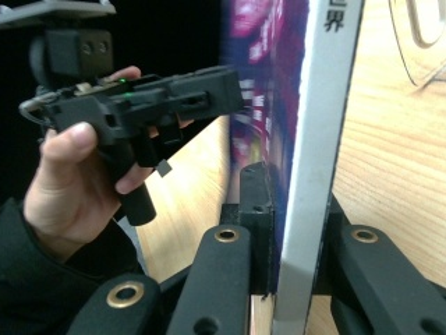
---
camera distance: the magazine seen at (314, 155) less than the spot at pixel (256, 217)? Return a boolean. True
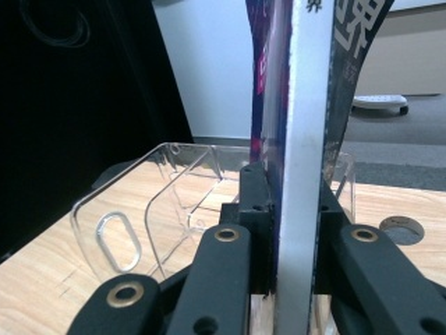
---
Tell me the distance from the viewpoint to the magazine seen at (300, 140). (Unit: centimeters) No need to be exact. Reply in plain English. Seen from the camera, the magazine seen at (300, 140) lies at a depth of 6 centimeters.
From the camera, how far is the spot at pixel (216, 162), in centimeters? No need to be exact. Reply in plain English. The estimated depth of the spot at pixel (216, 162) from the camera is 36 centimeters.
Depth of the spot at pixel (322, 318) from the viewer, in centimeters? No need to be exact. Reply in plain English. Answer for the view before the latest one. In camera coordinates, the spot at pixel (322, 318) has a depth of 19 centimeters.
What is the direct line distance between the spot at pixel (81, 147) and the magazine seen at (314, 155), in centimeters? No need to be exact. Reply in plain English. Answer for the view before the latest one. The distance from the spot at pixel (81, 147) to the magazine seen at (314, 155) is 17 centimeters.
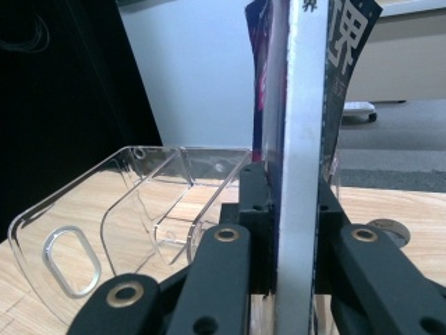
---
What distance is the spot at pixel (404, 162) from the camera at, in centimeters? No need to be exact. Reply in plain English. The depth of the spot at pixel (404, 162) is 134 centimeters.
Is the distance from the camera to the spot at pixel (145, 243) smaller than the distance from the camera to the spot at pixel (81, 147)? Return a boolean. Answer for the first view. False
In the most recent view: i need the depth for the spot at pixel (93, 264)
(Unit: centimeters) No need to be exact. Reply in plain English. The z-distance from the camera to the spot at pixel (93, 264) is 32 centimeters.
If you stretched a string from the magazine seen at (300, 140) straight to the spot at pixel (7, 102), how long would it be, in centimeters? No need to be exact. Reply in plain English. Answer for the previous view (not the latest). The Euclidean distance from the magazine seen at (300, 140) to the spot at pixel (7, 102) measures 146 centimeters.
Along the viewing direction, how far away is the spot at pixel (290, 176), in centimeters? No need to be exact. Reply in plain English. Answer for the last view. From the lens, the spot at pixel (290, 176) is about 6 centimeters away.
